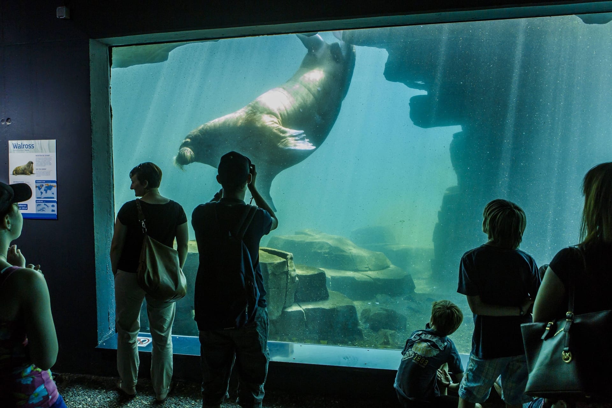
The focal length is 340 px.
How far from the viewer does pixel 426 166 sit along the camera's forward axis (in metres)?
37.6

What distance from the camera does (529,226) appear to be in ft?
81.1

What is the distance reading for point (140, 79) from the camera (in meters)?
27.9

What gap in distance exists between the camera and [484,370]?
1.90 meters

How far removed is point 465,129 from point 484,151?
5030 mm

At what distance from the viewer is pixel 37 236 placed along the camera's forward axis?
329 centimetres

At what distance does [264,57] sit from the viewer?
19500 millimetres

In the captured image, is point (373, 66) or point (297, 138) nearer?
point (297, 138)

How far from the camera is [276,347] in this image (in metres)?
3.21

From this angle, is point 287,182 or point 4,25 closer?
point 4,25

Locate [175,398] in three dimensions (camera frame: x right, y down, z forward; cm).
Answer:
(-107, 160, 278)

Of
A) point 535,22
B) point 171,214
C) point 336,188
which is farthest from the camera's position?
point 336,188

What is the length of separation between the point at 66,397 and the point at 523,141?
53.8 ft

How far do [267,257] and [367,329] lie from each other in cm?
450

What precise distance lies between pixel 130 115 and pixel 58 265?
121 feet

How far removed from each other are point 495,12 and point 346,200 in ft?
145

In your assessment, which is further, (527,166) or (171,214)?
(527,166)

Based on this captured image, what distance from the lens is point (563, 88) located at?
66.6ft

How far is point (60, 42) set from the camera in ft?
10.5

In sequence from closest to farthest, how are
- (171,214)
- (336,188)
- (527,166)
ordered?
1. (171,214)
2. (527,166)
3. (336,188)

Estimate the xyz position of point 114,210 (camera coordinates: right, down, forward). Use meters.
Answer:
(-2.02, 0.07, 3.56)

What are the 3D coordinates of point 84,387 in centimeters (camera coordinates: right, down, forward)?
(-195, 162, 297)

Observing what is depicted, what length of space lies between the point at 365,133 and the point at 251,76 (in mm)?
17098
